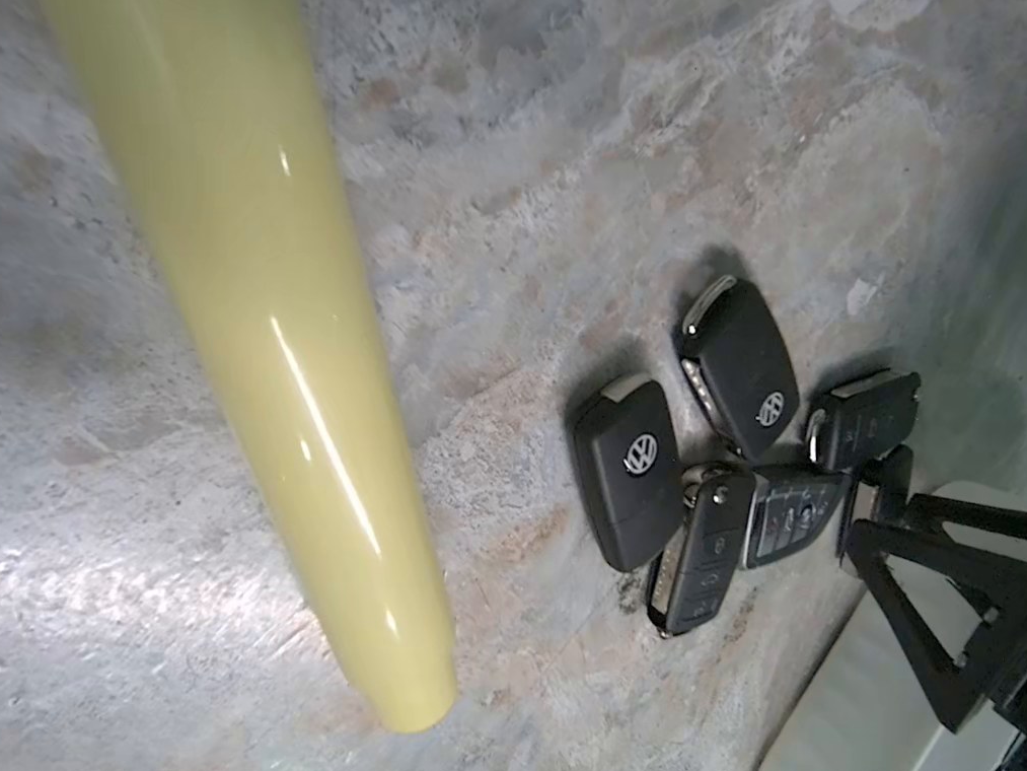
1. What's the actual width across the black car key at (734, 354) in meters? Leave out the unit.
0.036
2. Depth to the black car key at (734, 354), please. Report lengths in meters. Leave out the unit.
0.218
